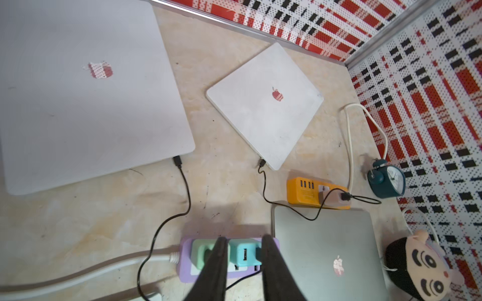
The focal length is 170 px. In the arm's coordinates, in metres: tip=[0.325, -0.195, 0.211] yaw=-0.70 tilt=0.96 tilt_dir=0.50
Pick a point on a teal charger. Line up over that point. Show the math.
Teal charger: pixel (242, 254)
Going straight down, the gripper lands at: (184, 231)
Error right in the image ≈ 0.063 m
Error up in the image ≈ -0.023 m
Image right, in the arm's axes = (cos(yaw), sin(yaw)) = (cos(-0.70), sin(-0.70)) = (0.765, -0.644)
Image up, in the arm's axes = (-sin(yaw), cos(yaw)) = (0.644, 0.765)
Move = error right × image right + error up × image up = 0.063 × (0.765, -0.644) + (-0.023) × (0.644, 0.765) = (0.033, -0.058) m
Goal = tip + move = (0.325, -0.195) + (0.033, -0.058) = (0.358, -0.253) m
Length of the move = √(0.033² + (-0.058)²) = 0.067 m
Lined up already (within 0.02 m)? 0.067 ≥ 0.02, so no
